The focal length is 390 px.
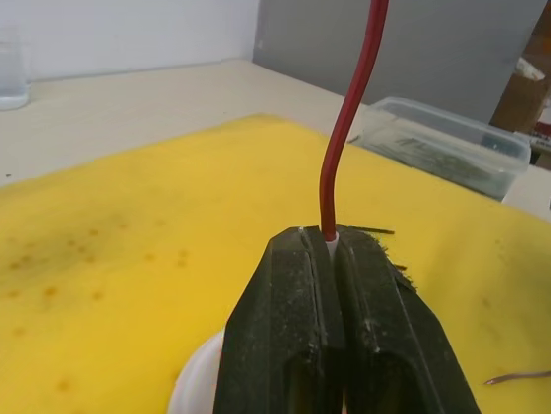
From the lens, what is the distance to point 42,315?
22.5 cm

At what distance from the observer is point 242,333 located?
0.201 feet

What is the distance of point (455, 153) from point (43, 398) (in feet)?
1.528

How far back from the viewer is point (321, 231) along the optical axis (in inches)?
3.35

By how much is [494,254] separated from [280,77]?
24.08 inches

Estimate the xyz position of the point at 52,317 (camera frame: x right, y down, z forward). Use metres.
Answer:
(-0.127, 0.063, 0.224)

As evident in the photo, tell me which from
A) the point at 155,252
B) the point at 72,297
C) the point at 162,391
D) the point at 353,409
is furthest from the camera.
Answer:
the point at 155,252

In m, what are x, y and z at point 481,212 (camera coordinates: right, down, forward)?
(0.222, 0.006, 0.416)

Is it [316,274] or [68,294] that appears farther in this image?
[68,294]

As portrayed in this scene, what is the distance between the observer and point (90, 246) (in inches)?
11.02

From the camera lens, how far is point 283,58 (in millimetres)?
909

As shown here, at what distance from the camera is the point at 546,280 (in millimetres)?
327

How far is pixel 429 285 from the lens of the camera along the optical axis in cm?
29.8

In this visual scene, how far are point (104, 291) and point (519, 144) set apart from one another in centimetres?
54.0

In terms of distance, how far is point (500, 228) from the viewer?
0.392 metres

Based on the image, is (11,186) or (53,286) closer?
(53,286)

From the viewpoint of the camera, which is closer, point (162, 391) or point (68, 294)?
point (162, 391)

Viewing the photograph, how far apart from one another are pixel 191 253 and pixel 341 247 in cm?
22.5

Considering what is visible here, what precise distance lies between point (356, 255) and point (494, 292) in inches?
11.17

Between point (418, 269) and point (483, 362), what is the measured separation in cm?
8.8

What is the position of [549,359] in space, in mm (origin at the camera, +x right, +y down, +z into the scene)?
(181, 101, 250)

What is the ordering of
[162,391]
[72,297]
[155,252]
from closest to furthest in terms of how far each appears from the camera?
1. [162,391]
2. [72,297]
3. [155,252]

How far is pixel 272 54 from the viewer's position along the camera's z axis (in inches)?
36.32
